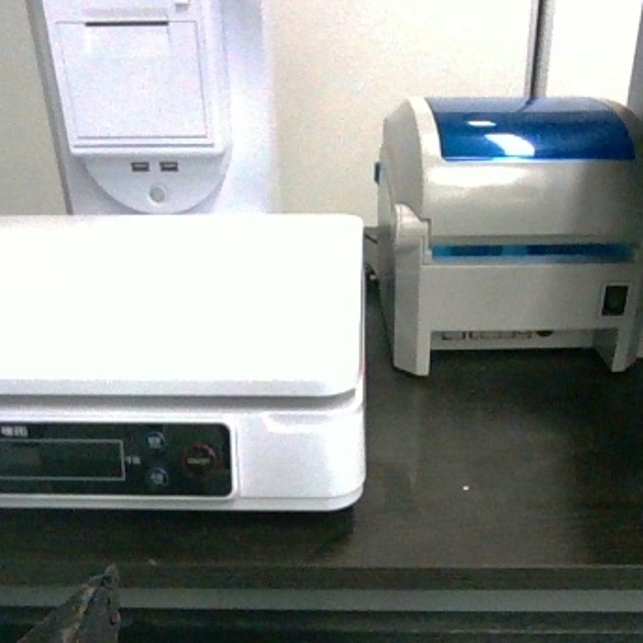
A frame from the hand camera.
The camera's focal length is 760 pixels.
> What is the lateral distance, with direction, from the gripper tips to the scale (m)?
left: 0.107
> What is the forward (approach-axis) distance from the jaw tips to the scale (m)? Just the number.
0.232
